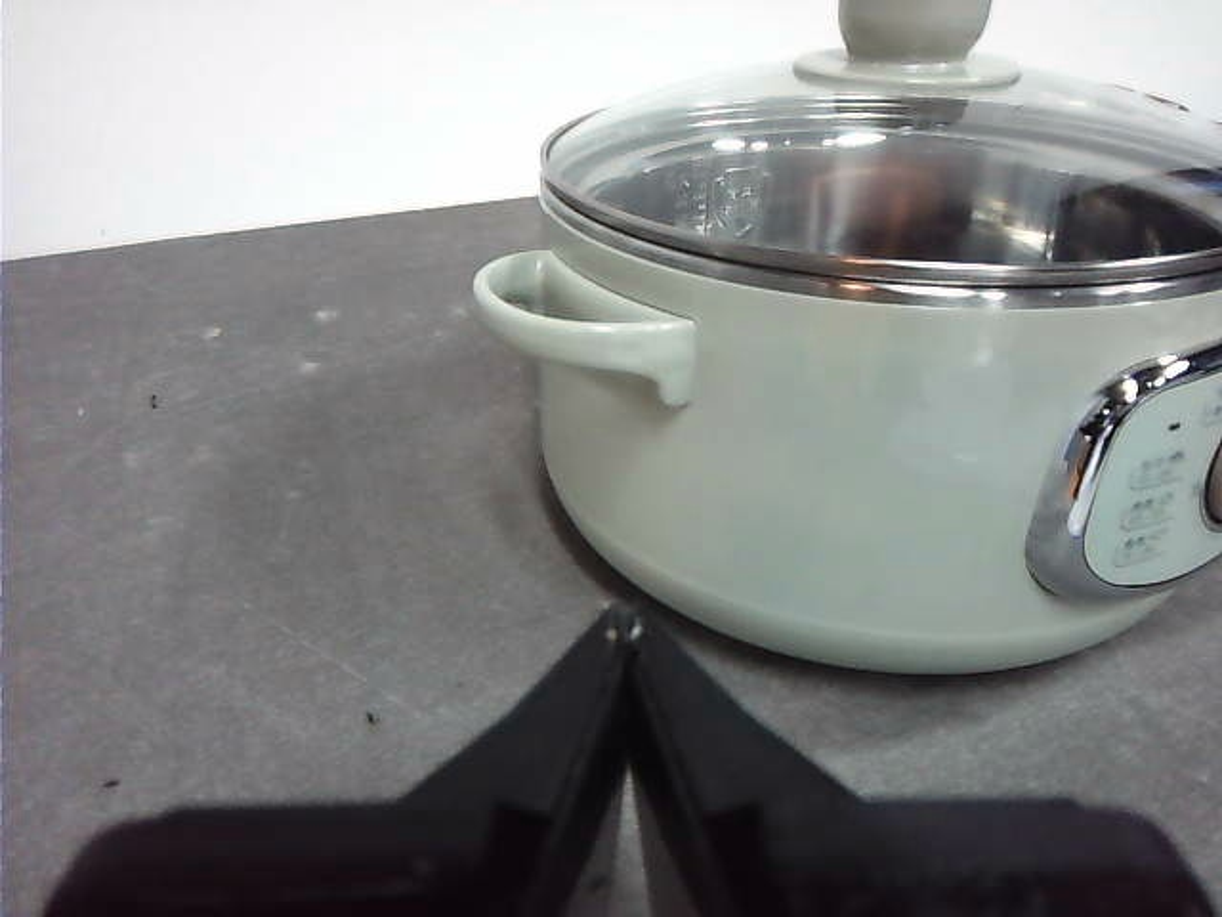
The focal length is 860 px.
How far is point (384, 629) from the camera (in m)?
0.30
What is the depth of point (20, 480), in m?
0.38
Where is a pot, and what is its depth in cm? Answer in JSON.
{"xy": [867, 316], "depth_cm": 19.8}
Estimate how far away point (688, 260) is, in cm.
21.5
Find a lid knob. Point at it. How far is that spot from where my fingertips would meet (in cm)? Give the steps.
Where the fingertips would meet: pixel (624, 635), depth ≈ 13.3 cm
Lid knob: pixel (884, 29), depth ≈ 26.2 cm
Forward = object depth − fingertip depth = 26.2 − 13.3 = 12.9 cm
Right of the fingertips ≈ 7.8 cm
Down from the fingertips ≈ -15.6 cm
Total distance = √(forward² + right² + down²) = √(12.9² + 7.8² + (-15.6)²) = 21.7 cm
